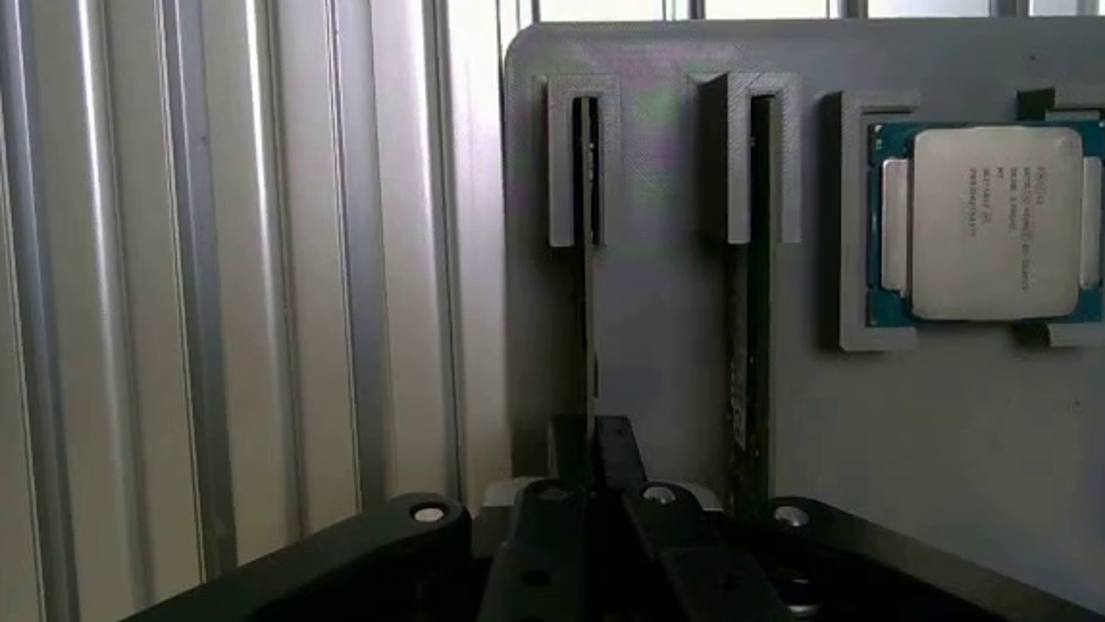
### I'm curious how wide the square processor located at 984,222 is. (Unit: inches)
Maybe 2.0 inches.

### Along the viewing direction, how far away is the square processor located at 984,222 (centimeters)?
16.2 centimeters or so.

